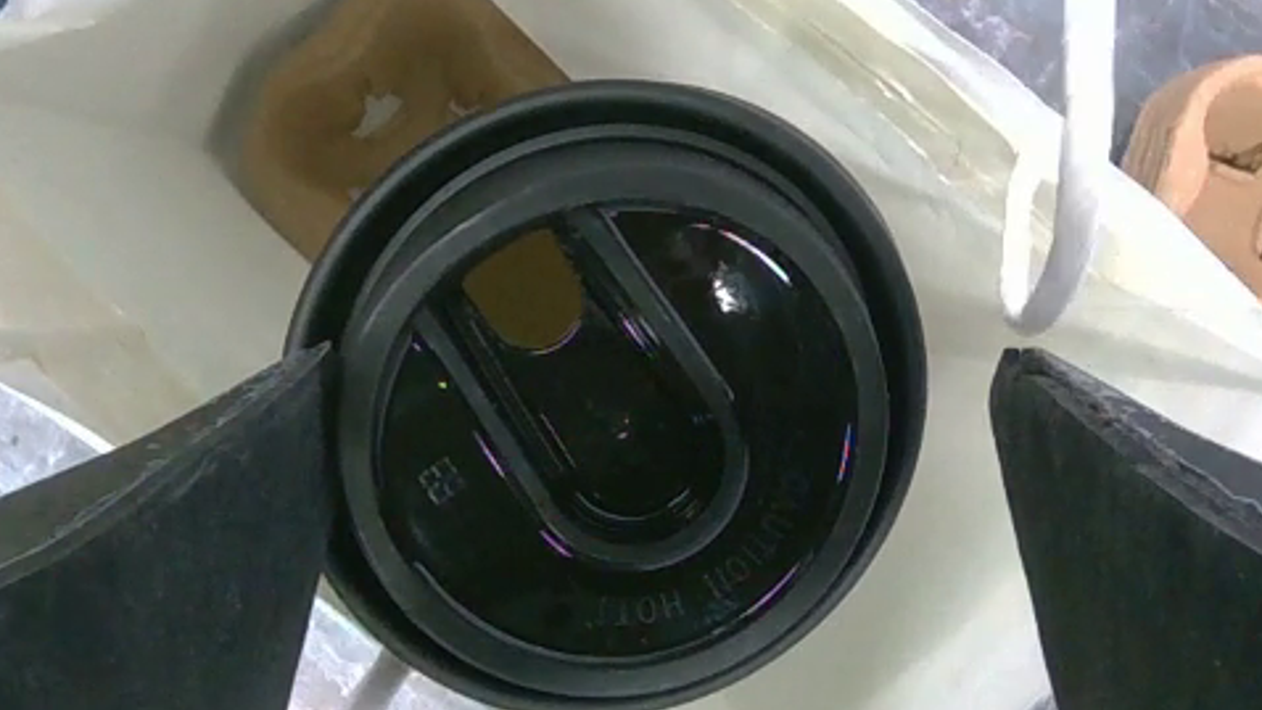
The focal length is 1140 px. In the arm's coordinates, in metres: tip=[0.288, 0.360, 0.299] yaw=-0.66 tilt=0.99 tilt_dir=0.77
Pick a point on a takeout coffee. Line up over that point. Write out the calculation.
Takeout coffee: at (611, 402)
Spot straight below the gripper: (668, 372)
Offset right in the image ~ -0.008 m
Offset up in the image ~ -0.003 m
Image right, in the arm's axes = (cos(yaw), sin(yaw)) = (cos(-0.66), sin(-0.66)) = (0.790, -0.613)
Image up, in the arm's axes = (-sin(yaw), cos(yaw)) = (0.613, 0.790)
Move = offset right * image right + offset up * image up = -0.008 * (0.790, -0.613) + (-0.003) * (0.613, 0.790) = (-0.008, 0.003) m
New position = tip + move = (0.288, 0.360) + (-0.008, 0.003) = (0.280, 0.363) m
Distance to move = sqrt((-0.008)**2 + 0.003**2) = 0.009 m
Lined up to begin with (within 0.02 m)? 0.009 < 0.02, so yes
